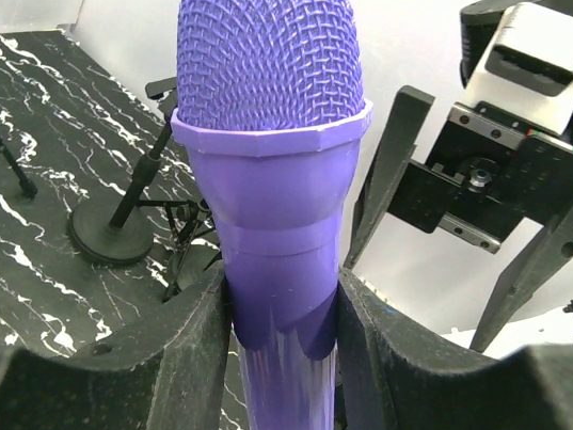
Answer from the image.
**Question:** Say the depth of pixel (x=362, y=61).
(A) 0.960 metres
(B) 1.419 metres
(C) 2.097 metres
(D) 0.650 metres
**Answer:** (D)

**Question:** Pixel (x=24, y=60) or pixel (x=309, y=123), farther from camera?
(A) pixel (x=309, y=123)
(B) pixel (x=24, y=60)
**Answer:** (B)

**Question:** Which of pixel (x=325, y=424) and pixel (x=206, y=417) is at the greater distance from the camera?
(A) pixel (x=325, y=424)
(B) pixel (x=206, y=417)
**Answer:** (A)

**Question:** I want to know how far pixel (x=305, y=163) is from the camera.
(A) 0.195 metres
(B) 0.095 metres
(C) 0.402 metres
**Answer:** (B)

